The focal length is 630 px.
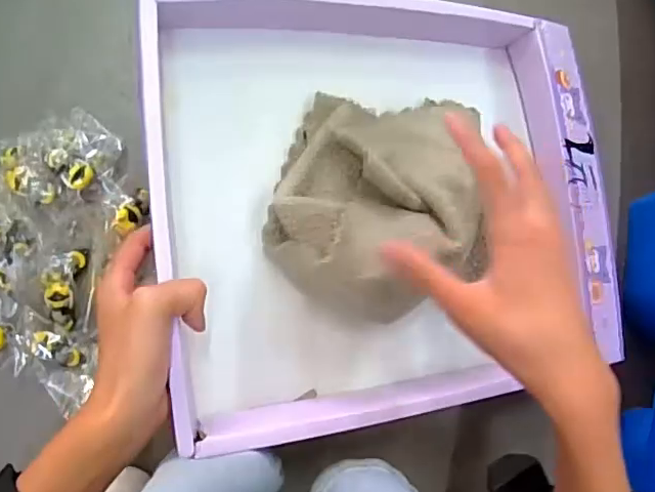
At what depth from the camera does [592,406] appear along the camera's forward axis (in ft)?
0.92

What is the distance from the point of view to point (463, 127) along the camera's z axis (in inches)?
13.03

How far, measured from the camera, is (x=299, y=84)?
426 millimetres

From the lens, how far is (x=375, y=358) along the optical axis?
1.378ft

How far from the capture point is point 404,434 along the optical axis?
49.6 cm

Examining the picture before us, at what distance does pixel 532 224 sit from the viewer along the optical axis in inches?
12.24

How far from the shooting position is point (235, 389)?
1.279 ft

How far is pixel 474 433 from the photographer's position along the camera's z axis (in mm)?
468

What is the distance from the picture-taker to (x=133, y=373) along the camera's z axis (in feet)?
1.01

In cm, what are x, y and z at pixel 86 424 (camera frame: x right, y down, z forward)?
(-12.5, 9.0, 30.1)

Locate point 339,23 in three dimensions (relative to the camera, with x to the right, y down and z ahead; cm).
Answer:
(1.0, -16.5, 44.5)

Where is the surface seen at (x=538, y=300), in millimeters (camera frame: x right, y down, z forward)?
(103, 24, 295)
